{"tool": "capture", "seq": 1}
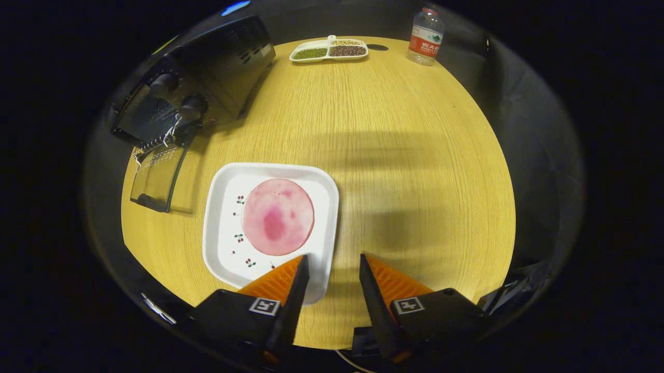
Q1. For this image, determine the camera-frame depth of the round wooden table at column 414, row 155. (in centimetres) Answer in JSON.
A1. {"estimate_cm": 17}

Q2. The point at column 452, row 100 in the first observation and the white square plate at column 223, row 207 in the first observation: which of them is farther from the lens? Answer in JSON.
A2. {"estimate": "point at column 452, row 100 in the first observation"}

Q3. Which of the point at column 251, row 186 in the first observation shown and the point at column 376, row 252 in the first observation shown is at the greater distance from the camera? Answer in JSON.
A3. {"estimate": "point at column 251, row 186 in the first observation shown"}

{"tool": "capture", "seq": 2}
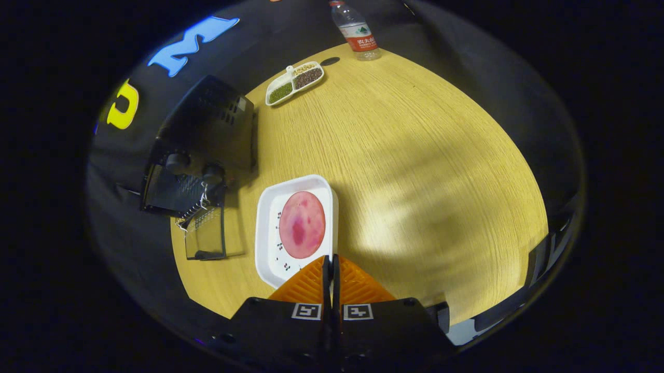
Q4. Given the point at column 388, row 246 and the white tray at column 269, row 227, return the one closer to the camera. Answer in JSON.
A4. {"estimate": "point at column 388, row 246"}

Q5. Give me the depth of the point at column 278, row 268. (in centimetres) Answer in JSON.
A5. {"estimate_cm": 19}

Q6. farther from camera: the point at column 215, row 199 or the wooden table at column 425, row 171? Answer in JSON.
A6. {"estimate": "point at column 215, row 199"}

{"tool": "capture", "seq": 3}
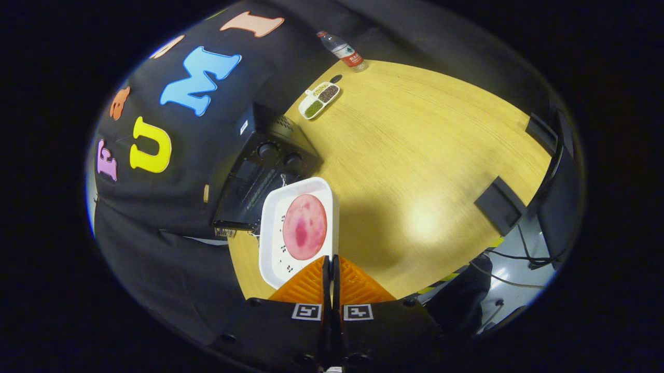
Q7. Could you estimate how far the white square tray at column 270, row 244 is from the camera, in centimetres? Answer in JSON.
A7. {"estimate_cm": 22}

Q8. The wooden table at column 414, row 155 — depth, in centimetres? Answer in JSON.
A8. {"estimate_cm": 27}

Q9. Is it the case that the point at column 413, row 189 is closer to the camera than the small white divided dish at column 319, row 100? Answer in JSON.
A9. {"estimate": true}

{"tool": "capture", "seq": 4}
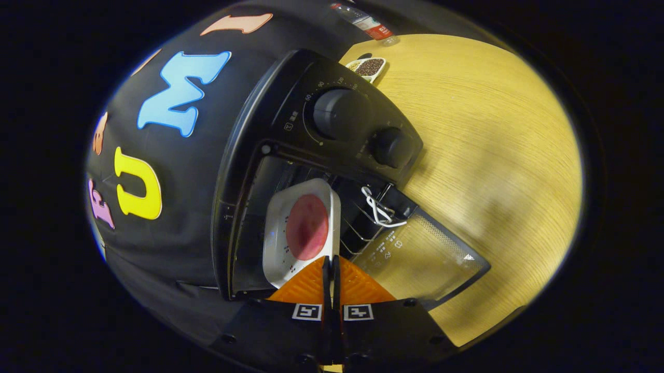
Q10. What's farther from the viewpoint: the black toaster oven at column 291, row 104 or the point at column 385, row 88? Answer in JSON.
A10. {"estimate": "point at column 385, row 88"}

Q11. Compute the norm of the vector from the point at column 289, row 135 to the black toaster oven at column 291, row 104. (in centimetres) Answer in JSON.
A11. {"estimate_cm": 2}

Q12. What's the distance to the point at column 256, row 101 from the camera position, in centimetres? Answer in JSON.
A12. {"estimate_cm": 7}

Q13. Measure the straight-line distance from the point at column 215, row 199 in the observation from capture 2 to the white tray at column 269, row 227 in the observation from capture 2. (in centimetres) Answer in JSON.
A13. {"estimate_cm": 14}

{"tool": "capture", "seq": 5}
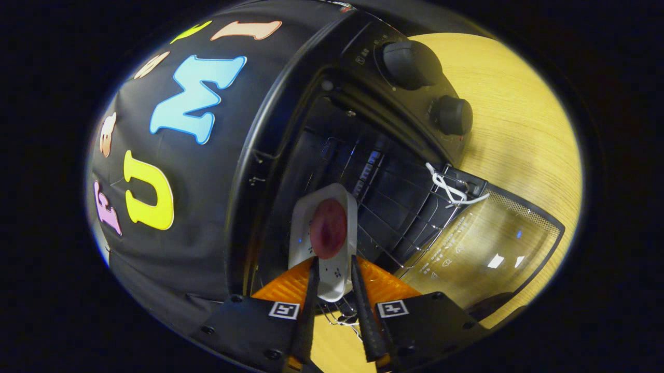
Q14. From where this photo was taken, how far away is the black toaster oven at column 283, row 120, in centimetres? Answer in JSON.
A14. {"estimate_cm": 6}

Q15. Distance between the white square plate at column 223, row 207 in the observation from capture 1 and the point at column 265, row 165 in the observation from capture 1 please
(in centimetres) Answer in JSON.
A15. {"estimate_cm": 8}

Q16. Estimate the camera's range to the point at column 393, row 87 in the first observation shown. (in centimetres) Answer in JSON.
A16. {"estimate_cm": 20}

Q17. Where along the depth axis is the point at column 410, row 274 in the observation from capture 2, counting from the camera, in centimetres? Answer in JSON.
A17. {"estimate_cm": 14}

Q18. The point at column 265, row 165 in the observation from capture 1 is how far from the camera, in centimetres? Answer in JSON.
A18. {"estimate_cm": 16}

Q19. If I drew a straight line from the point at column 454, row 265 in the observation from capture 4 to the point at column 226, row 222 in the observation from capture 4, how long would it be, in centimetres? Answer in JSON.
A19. {"estimate_cm": 22}

